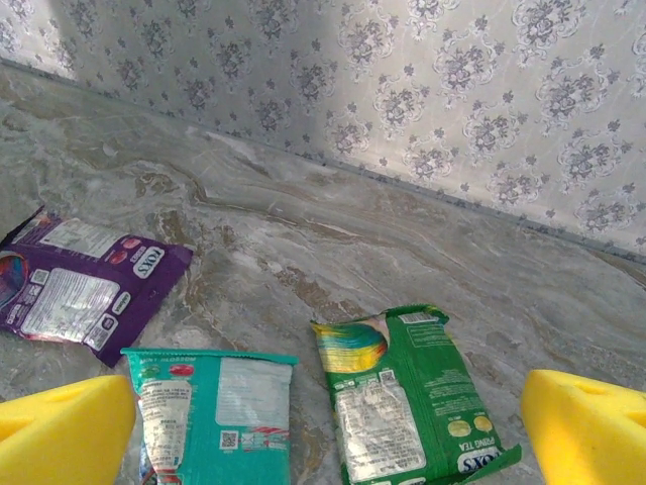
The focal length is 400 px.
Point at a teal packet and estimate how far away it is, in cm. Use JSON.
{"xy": [214, 406], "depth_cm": 27.8}
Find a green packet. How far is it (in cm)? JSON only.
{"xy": [414, 423], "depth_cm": 29.7}
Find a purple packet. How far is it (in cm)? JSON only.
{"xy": [84, 283], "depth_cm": 34.4}
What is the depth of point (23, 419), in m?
0.07
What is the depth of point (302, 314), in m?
0.38
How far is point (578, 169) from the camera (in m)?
0.47
